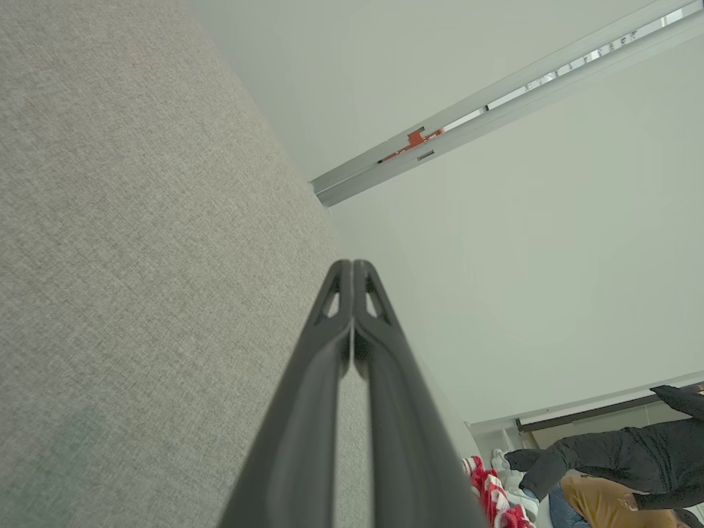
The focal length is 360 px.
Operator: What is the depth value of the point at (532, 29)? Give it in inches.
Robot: Roughly 23.1 inches
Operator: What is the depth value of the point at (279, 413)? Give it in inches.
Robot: Roughly 2.4 inches
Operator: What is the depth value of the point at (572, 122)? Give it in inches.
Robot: Roughly 26.2 inches
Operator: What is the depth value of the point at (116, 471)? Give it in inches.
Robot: Roughly 5.7 inches
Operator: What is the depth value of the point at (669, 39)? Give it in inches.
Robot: Roughly 22.5 inches
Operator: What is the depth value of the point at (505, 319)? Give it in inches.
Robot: Roughly 37.7 inches
